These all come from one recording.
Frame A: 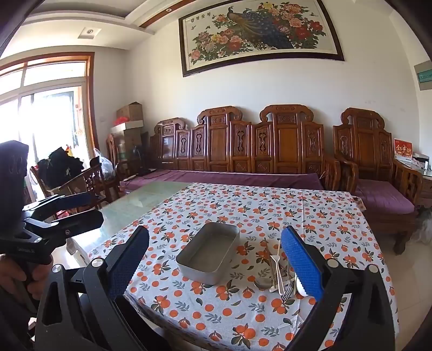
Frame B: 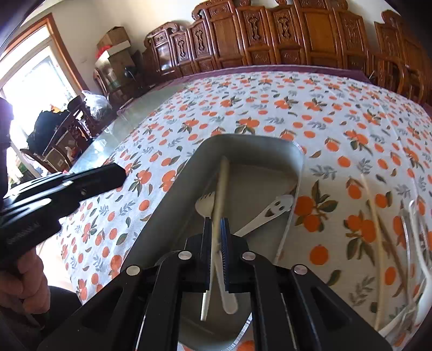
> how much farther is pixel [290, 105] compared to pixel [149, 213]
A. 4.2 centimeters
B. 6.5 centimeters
B.
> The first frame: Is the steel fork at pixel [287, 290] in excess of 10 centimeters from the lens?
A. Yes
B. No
A.
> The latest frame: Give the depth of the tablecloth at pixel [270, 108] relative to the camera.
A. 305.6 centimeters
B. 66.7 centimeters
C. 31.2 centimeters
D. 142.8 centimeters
C.
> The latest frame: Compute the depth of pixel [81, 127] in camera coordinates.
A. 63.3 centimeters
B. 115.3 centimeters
B.
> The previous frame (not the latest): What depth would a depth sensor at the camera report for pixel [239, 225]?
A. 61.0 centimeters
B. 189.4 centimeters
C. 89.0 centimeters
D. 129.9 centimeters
A.
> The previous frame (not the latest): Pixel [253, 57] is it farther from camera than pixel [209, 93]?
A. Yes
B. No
B.
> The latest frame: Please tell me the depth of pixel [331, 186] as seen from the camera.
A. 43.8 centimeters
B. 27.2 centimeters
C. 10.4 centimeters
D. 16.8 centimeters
D.
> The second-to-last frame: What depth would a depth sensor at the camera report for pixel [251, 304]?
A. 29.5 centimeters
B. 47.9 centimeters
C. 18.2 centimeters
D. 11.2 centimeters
A.
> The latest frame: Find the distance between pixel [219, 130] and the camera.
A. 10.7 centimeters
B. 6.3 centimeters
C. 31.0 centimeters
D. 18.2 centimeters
C.
